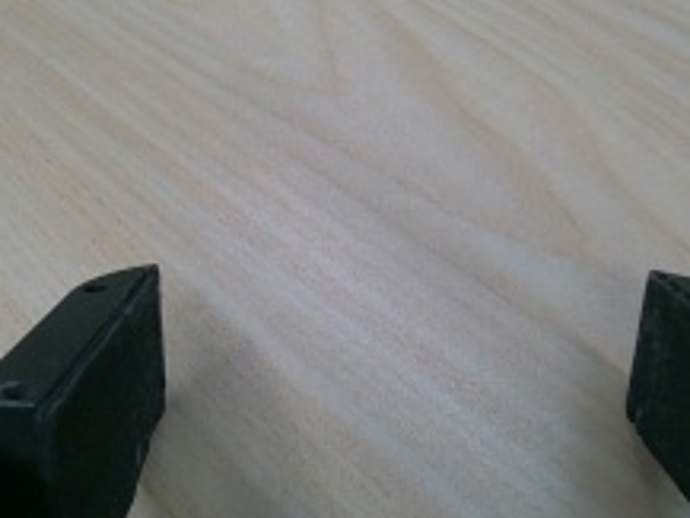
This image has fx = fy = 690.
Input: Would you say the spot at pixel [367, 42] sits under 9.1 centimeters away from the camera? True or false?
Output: false
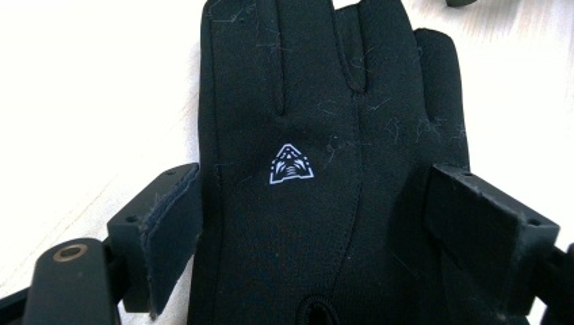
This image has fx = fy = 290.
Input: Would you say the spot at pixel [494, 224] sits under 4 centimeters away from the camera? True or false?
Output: false
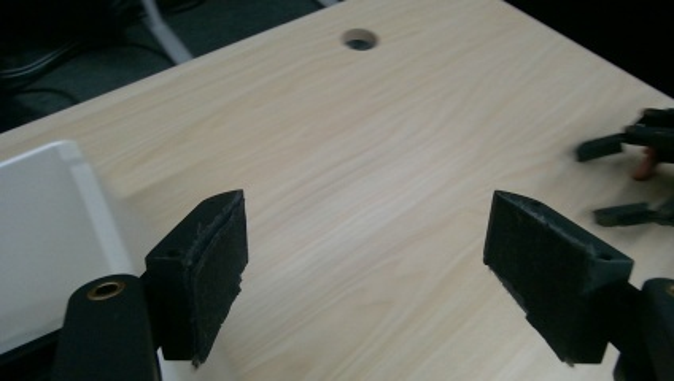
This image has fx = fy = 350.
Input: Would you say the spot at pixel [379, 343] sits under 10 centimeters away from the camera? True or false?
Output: false
